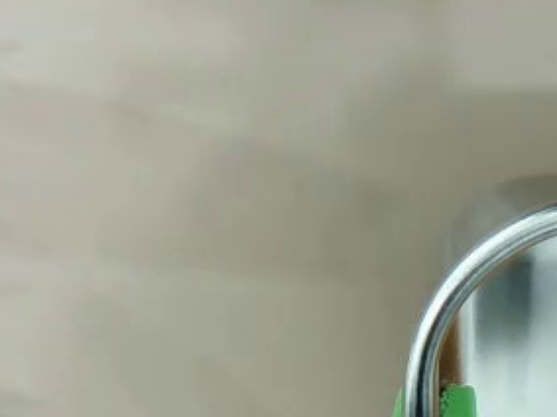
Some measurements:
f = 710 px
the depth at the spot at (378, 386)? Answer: 8.0 in
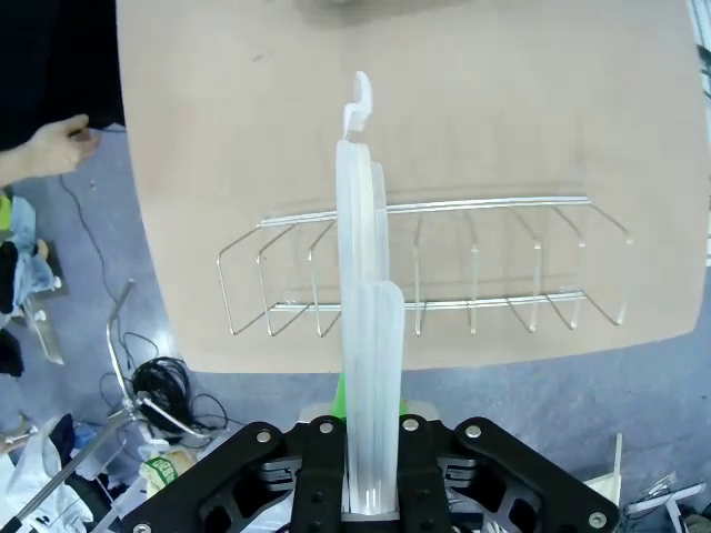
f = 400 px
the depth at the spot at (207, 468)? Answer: 3.5 in
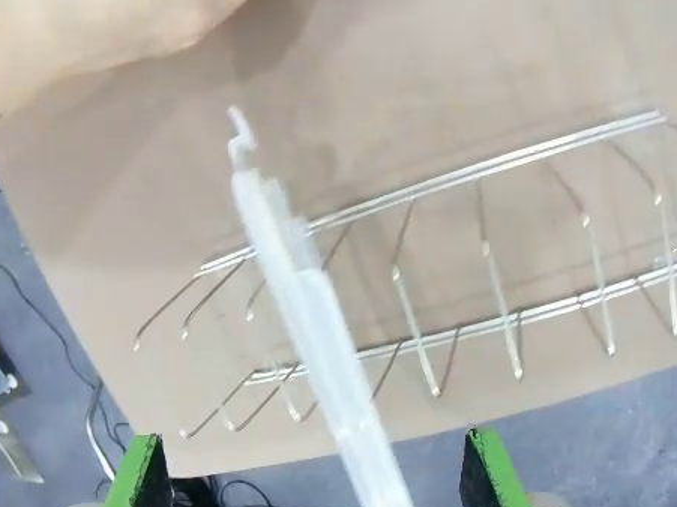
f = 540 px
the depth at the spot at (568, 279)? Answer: 11.9 in
